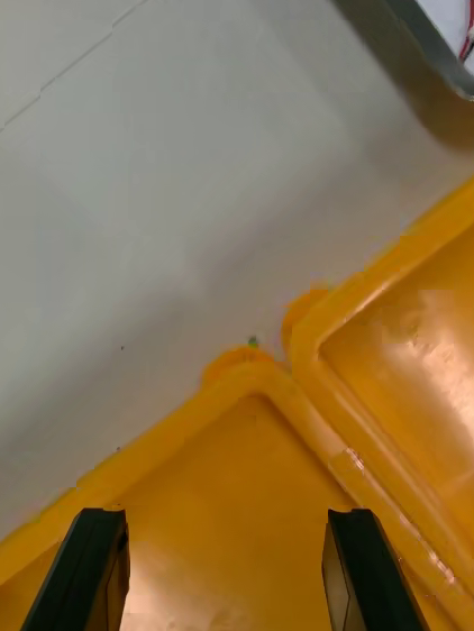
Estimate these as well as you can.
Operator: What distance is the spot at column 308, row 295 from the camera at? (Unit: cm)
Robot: 27.1
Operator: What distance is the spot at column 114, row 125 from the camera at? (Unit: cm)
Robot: 25.0
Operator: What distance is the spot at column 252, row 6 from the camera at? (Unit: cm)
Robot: 24.4
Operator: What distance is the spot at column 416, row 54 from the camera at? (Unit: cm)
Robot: 25.4
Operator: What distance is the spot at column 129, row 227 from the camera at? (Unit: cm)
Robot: 26.0
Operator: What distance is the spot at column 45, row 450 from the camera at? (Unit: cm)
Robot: 28.1
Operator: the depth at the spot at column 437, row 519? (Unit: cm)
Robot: 24.2
